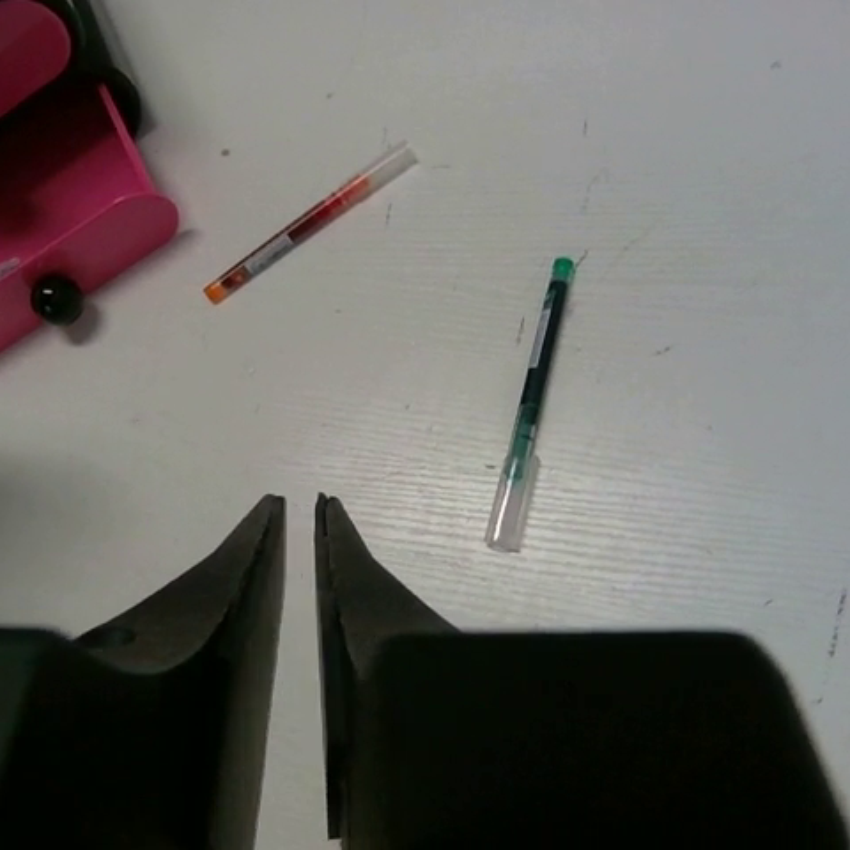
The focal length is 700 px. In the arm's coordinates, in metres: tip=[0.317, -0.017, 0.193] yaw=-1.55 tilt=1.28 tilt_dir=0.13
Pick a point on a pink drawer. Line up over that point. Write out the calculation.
Pink drawer: pixel (13, 52)
Where the gripper would land: (450, 615)
Offset right in the picture ≈ -0.212 m
Offset up in the picture ≈ 0.304 m
Picture right, in the arm's axes = (cos(yaw), sin(yaw)) = (cos(-1.55), sin(-1.55)) = (0.021, -1.000)
Picture up, in the arm's axes = (-sin(yaw), cos(yaw)) = (1.000, 0.021)
Move = offset right * picture right + offset up * picture up = -0.212 * (0.021, -1.000) + 0.304 * (1.000, 0.021) = (0.300, 0.218) m
Goal = tip + move = (0.317, -0.017) + (0.300, 0.218) = (0.617, 0.201) m
Distance to move = sqrt(0.300^2 + 0.218^2) = 0.371 m
Lined up before moving (within 0.02 m)? 0.371 >= 0.02, so no
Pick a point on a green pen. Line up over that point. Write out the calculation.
Green pen: pixel (519, 470)
Where the gripper would land: (450, 615)
Offset right in the picture ≈ 0.036 m
Offset up in the picture ≈ 0.061 m
Picture right, in the arm's axes = (cos(yaw), sin(yaw)) = (cos(-1.55), sin(-1.55)) = (0.021, -1.000)
Picture up, in the arm's axes = (-sin(yaw), cos(yaw)) = (1.000, 0.021)
Move = offset right * picture right + offset up * picture up = 0.036 * (0.021, -1.000) + 0.061 * (1.000, 0.021) = (0.062, -0.035) m
Goal = tip + move = (0.317, -0.017) + (0.062, -0.035) = (0.379, -0.052) m
Distance to move = sqrt(0.062^2 + (-0.035)^2) = 0.071 m
Lined up before moving (within 0.02 m)? 0.071 >= 0.02, so no
